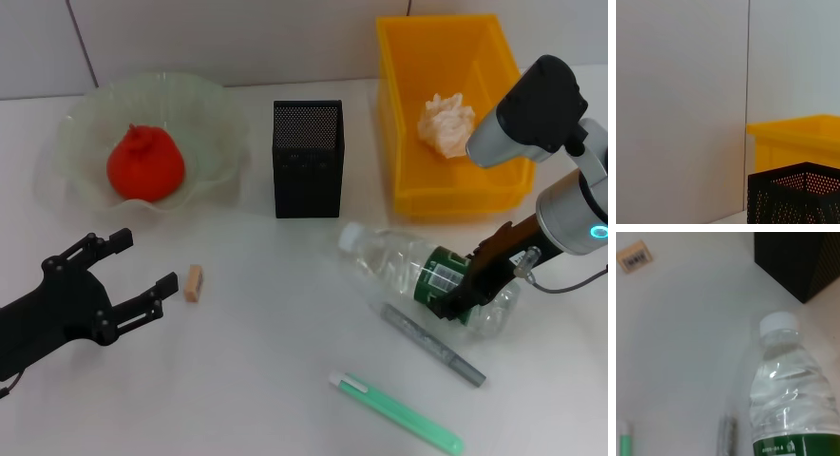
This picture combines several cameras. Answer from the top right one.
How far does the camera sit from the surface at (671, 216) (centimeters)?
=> about 54 centimeters
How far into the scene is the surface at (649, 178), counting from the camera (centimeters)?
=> about 51 centimeters
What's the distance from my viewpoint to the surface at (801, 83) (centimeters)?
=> about 68 centimeters
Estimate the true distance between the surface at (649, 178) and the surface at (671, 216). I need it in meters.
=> about 0.06 meters
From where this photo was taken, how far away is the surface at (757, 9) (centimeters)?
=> about 60 centimeters
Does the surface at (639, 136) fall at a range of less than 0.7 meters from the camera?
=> yes
